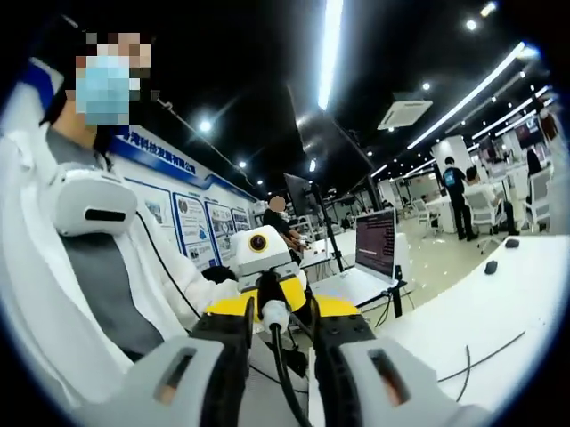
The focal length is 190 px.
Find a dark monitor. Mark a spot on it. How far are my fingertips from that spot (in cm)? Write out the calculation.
Where the fingertips would meet: pixel (291, 300), depth ≈ 12.5 cm
Dark monitor: pixel (304, 200), depth ≈ 157.2 cm
Ahead = object depth - fingertip depth = 157.2 - 12.5 = 144.7 cm
Right of the fingertips ≈ 15.3 cm
Down from the fingertips ≈ -18.3 cm
Straight-line distance = √(ahead² + right² + down²) = √(144.7² + 15.3² + (-18.3)²) = 146.7 cm
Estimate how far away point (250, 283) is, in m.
0.22
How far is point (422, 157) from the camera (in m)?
4.55
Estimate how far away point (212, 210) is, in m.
2.77
